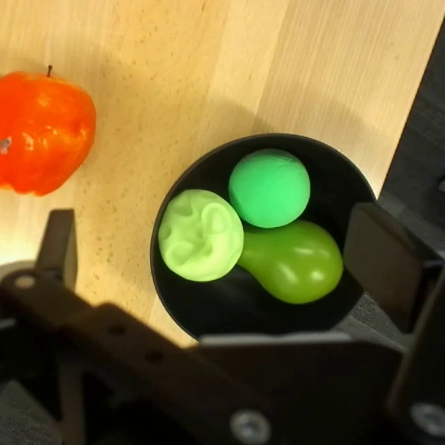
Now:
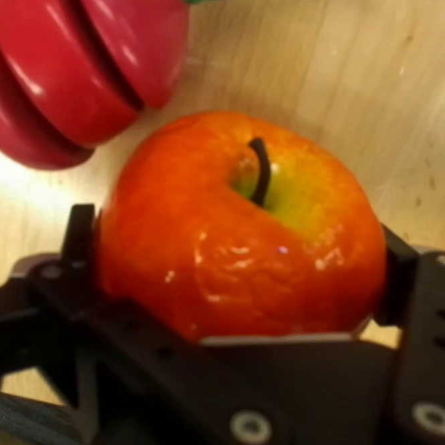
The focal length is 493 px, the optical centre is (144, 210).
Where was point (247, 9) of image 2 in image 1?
hidden
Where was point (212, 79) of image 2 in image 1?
hidden
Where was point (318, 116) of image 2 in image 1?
hidden
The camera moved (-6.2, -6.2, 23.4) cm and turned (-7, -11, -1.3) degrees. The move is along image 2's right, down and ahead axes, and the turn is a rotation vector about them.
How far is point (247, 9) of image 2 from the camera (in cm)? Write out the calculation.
Match in image 1: hidden, so can't triangulate
Estimated depth ≈ 15.2 cm
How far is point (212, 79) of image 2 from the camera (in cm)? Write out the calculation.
Match in image 1: hidden, so can't triangulate
Estimated depth ≈ 16.1 cm
